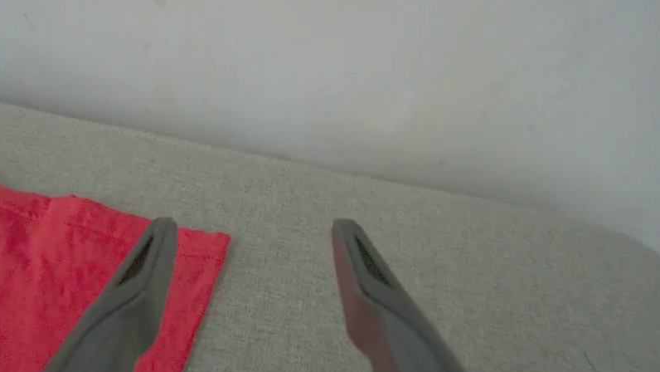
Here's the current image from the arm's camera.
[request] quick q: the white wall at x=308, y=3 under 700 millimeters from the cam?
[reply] Yes
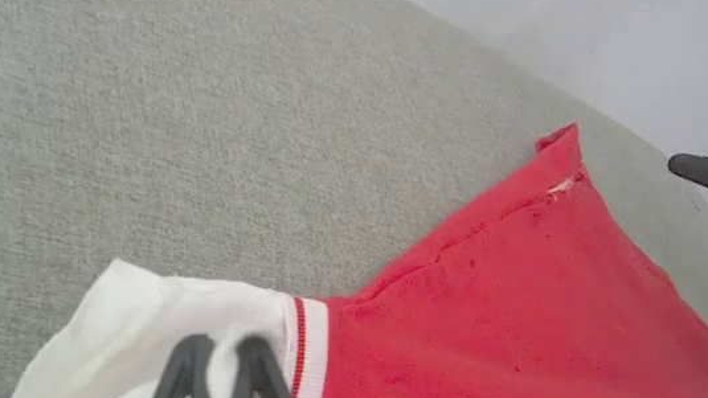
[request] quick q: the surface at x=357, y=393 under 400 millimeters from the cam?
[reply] Yes
